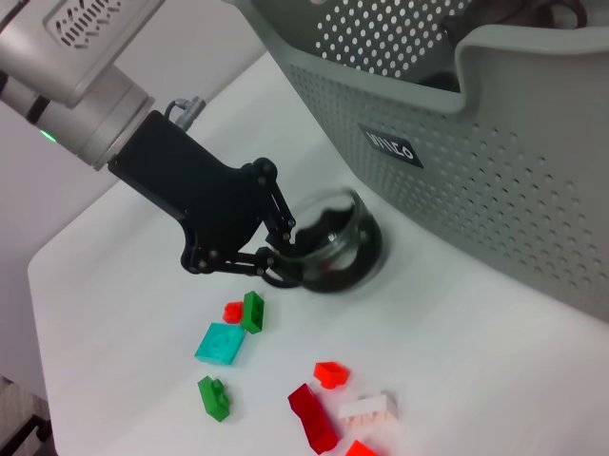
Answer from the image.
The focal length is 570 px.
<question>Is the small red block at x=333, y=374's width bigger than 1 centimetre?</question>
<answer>yes</answer>
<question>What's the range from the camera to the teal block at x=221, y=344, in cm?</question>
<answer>Close to 44.2 centimetres.</answer>
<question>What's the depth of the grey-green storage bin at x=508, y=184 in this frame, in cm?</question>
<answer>Maybe 26.0 centimetres.</answer>
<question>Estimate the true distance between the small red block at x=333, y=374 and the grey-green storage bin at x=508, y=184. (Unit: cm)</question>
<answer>Close to 16.8 centimetres.</answer>
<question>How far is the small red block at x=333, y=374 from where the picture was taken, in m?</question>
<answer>Roughly 0.362 metres.</answer>
